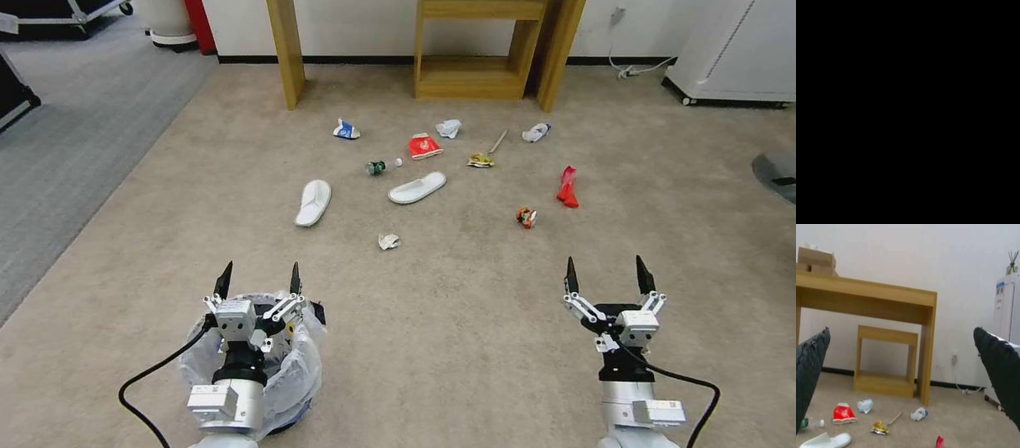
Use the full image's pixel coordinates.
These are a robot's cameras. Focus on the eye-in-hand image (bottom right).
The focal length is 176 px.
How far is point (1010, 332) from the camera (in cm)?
163.4
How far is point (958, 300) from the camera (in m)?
2.208
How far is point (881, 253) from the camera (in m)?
2.124
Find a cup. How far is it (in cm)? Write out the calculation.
Pixel: (844, 414)
Edge pixels: (832, 413), (853, 413)
Apparent size = 853 - 832 = 21 px
Physical size ≈ 13.0 cm
Depth = focal length · physical size / apparent size = 176 · 13.0 / 21 = 109.0 cm
